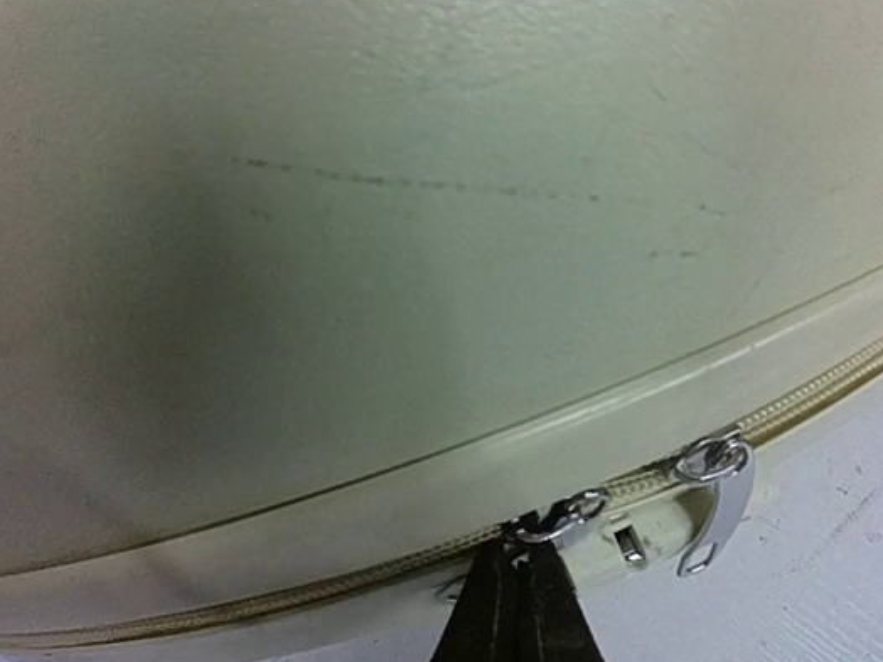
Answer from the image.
Q: Looking at the wrist camera feed, what's the up/down separation between the zipper @ (715, 465) and the gripper's pointing line (centimeters)? Just the number. Positive means down.
A: -1.8
Q: From the wrist cam's point of view, where is the luggage relative to the gripper's aim, horizontally and vertically (centimeters)? Just the number. Positive means left and down.
A: [0.5, -7.2]
Q: Is the zipper @ (715, 465) rightward of where the gripper currently is? True or false?
A: true
